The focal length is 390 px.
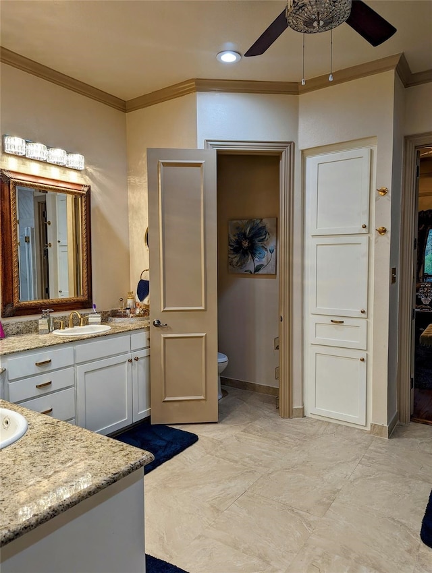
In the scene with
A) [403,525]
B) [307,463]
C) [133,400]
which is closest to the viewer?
[403,525]

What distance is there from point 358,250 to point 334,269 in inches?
9.7

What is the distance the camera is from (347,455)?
280 cm

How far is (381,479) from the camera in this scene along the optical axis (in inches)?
97.9

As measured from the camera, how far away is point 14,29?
99.7 inches

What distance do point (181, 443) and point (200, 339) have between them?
823 millimetres

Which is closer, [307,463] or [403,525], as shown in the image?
[403,525]

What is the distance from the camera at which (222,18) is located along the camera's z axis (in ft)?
7.88

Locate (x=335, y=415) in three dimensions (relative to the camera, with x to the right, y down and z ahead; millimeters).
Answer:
(1013, 1099, 3322)

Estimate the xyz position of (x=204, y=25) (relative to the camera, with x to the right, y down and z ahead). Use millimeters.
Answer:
(-71, -1656, 2480)

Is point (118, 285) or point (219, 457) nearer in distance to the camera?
point (219, 457)

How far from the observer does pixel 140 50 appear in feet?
9.16

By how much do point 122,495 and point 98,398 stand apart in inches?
78.7

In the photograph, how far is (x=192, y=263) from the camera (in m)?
3.24

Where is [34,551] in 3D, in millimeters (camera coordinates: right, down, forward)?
(-389, 568, 838)

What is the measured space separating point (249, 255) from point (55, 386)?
7.60ft

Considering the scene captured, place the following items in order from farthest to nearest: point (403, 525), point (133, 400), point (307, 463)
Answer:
point (133, 400) > point (307, 463) > point (403, 525)

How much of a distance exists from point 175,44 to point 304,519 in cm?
308

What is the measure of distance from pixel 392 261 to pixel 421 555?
1961 mm

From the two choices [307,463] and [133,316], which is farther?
[133,316]

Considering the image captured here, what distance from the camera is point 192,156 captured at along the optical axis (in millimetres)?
3178

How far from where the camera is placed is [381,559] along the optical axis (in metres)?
1.82

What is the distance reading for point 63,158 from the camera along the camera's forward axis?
314 cm
